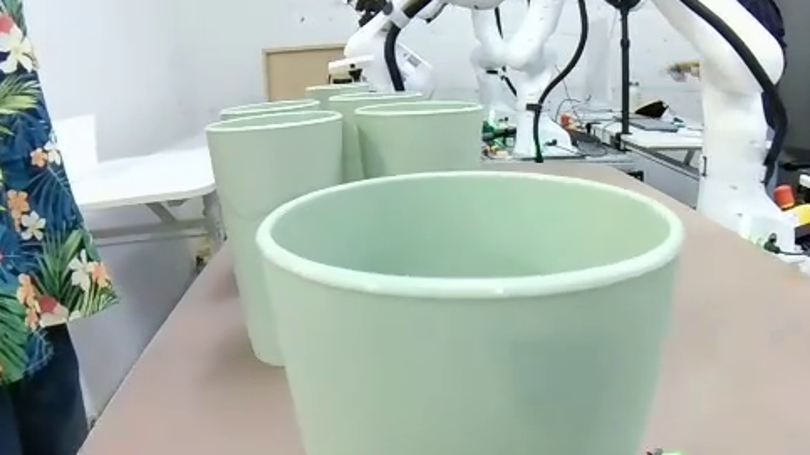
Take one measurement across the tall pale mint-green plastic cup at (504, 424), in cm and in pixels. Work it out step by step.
Real size ≈ 6.9 cm
Edges: (301, 432), (646, 419)
Apparent size = √((646 - 301)² + (432 - 419)²) = 345 px
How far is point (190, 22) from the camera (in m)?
3.009
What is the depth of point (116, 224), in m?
1.326
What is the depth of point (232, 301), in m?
0.514
